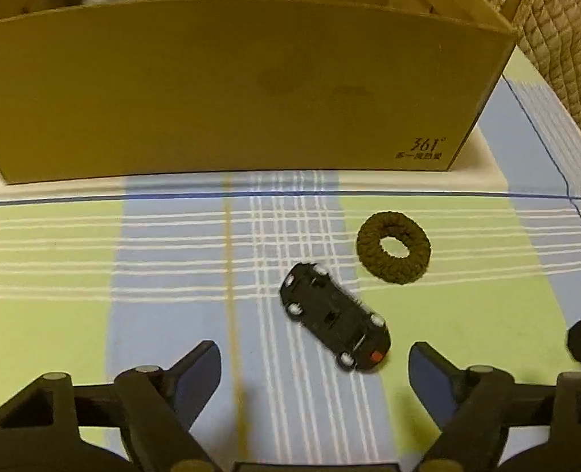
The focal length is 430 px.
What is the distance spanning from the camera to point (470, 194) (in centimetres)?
30.5

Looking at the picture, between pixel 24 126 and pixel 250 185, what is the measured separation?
154mm

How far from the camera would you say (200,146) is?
0.259 metres

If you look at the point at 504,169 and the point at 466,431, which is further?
the point at 504,169

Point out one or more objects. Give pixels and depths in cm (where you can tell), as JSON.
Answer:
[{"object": "dark woolly ring", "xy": [393, 247]}, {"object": "checked tablecloth", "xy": [16, 283], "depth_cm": 21.9}, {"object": "big cardboard box", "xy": [227, 84], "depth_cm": 22.1}, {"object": "black toy car", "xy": [335, 325], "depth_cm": 21.3}]

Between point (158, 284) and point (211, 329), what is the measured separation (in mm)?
42

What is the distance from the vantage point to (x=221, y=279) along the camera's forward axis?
24.2 cm

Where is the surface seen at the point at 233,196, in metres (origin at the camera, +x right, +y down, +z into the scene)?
(-0.037, -0.026, 0.276)

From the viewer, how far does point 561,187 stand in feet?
1.071

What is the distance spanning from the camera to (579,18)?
1.759 feet

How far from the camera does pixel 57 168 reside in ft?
0.832

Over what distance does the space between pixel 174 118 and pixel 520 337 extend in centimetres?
25.3

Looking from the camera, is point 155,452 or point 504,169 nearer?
point 155,452

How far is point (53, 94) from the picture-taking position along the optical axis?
20.4 centimetres

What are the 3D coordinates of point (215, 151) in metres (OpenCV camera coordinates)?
(-0.048, -0.054, 0.266)

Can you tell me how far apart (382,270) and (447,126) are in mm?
110

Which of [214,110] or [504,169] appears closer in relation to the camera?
[214,110]

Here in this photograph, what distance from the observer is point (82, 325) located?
0.213 metres
